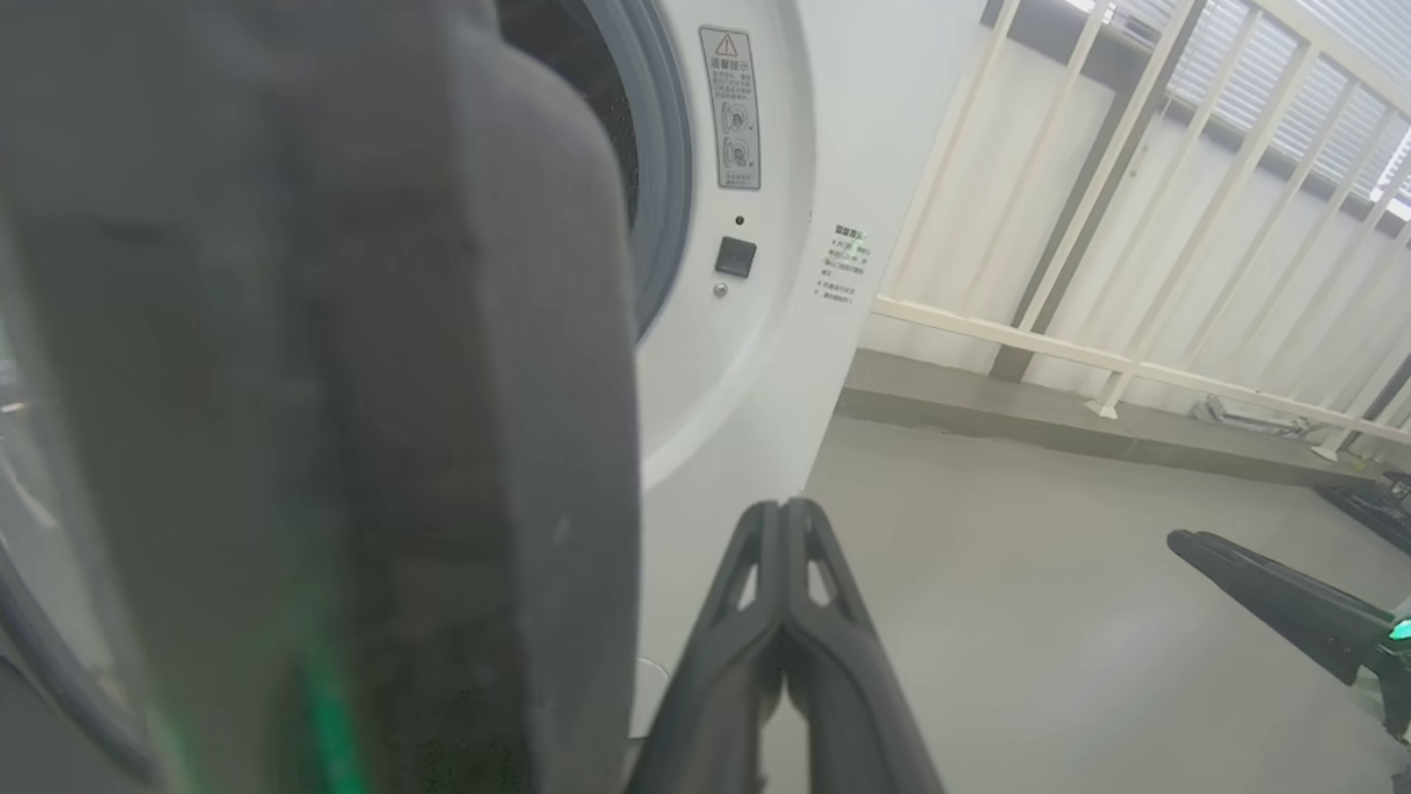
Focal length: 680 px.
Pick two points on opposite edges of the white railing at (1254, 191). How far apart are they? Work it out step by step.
True size ≈ 76.2 cm
Opposite edges: (1169, 385), (1327, 29)
Size in pixels = √((1327 − 1169)² + (385 − 29)²) = 389 px
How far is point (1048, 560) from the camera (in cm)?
109.2
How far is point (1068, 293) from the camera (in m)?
1.430
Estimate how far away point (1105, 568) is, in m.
1.120
